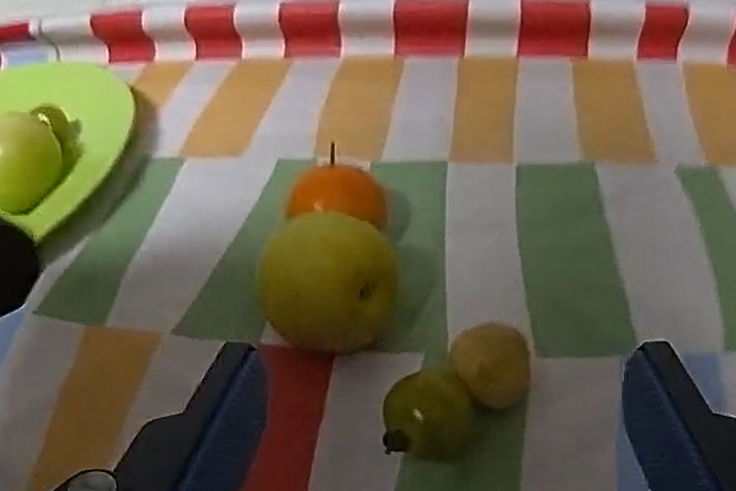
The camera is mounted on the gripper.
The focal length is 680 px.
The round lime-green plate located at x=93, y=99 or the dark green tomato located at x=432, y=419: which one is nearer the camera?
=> the dark green tomato
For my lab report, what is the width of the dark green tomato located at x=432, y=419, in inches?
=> about 1 inch
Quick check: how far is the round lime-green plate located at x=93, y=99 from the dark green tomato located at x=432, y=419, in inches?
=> about 11 inches
